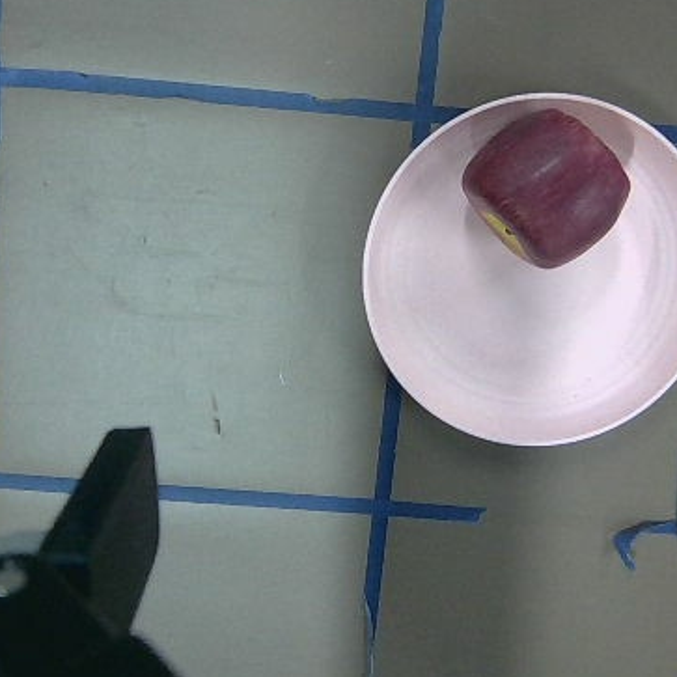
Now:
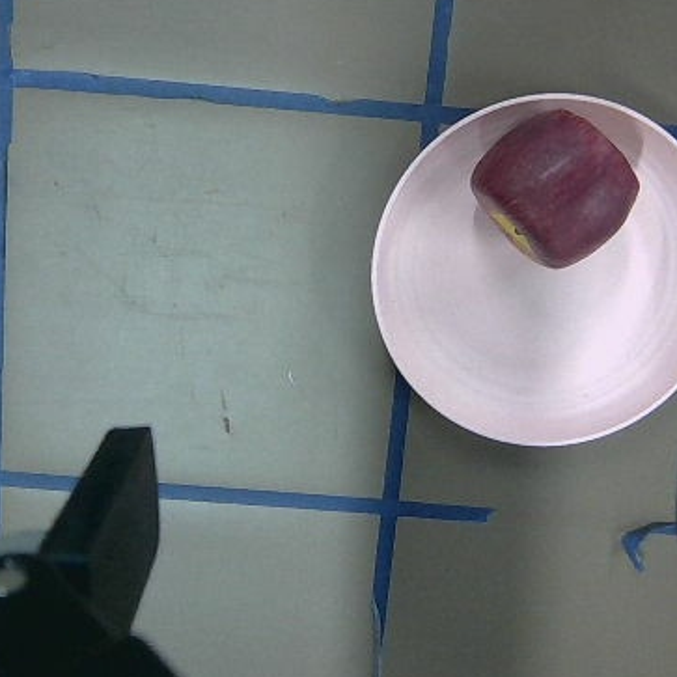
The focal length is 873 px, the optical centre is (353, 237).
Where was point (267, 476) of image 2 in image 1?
[258, 476]
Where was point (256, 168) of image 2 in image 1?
[246, 168]
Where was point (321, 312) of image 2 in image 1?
[312, 312]
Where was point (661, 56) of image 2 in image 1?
[652, 56]
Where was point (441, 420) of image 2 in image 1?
[431, 420]
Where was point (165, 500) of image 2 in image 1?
[163, 501]
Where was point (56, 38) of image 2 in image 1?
[44, 36]
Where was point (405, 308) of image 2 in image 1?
[396, 308]
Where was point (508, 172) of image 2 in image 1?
[499, 172]
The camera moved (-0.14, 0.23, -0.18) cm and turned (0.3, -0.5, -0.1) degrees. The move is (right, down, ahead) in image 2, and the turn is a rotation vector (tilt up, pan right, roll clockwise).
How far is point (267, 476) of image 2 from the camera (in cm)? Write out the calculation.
Same point in image 1: (258, 476)
Lens distortion: small
With the camera's turn undone = (258, 476) rotated by (-0.3, 0.5, 0.1) degrees = (265, 481)
Shift in y = 481 - 476 = 5 px, too small to triangulate
Depth ≈ 52.4 cm
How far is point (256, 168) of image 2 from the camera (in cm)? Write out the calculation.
Same point in image 1: (246, 168)
Lens distortion: small
With the camera's turn undone = (246, 168) rotated by (-0.3, 0.5, 0.1) degrees = (254, 172)
Shift in y = 172 - 168 = 4 px, too small to triangulate
Depth ≈ 49.5 cm
